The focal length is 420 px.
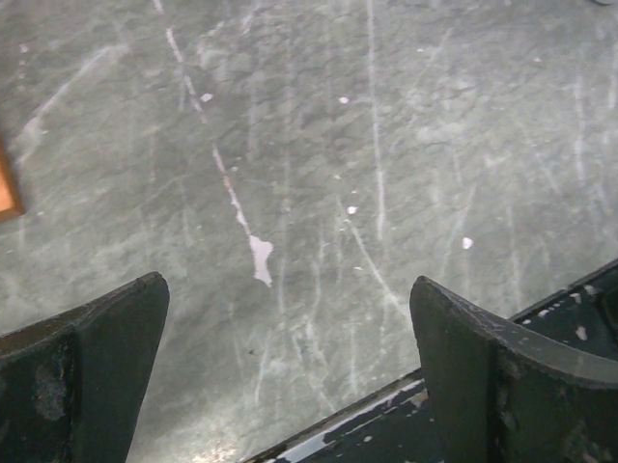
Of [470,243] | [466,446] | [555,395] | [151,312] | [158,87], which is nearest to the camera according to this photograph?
[555,395]

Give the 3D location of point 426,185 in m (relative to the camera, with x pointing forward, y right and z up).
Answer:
(0.354, 0.099, 0.039)

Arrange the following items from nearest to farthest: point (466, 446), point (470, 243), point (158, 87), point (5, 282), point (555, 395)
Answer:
point (555, 395) < point (466, 446) < point (5, 282) < point (158, 87) < point (470, 243)

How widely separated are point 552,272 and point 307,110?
0.851ft

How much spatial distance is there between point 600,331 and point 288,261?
0.954ft

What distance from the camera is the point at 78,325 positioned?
0.094 meters

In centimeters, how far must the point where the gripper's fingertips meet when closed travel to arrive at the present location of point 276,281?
15.6

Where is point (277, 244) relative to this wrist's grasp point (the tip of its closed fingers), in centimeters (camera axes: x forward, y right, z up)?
(16.0, -1.5, 0.9)

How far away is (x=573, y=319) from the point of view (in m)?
0.367

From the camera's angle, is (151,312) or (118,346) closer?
(118,346)

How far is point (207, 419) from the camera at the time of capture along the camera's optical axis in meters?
0.273

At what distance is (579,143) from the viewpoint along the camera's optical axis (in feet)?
1.354

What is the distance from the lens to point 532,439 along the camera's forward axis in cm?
7.1

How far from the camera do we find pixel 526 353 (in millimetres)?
81

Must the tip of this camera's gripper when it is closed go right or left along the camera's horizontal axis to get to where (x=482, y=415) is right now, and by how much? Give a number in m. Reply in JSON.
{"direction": "right", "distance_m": 0.045}

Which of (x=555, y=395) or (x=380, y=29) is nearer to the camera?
(x=555, y=395)

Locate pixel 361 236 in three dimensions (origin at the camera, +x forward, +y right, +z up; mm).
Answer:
(329, 41, -4)

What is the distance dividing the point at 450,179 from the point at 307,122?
13.4 centimetres

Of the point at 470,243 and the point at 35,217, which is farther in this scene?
the point at 470,243

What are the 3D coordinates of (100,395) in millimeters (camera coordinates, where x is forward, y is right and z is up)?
(101, -51, -40)

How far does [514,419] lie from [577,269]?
0.368 meters

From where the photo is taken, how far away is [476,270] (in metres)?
0.351

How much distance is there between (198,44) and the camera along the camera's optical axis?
0.323 m

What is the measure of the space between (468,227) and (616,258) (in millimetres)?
163

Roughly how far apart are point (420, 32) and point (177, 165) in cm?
25.6

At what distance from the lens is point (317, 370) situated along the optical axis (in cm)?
29.9

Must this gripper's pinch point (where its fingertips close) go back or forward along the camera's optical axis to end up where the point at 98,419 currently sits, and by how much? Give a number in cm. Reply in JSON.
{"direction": "back", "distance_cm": 5.0}
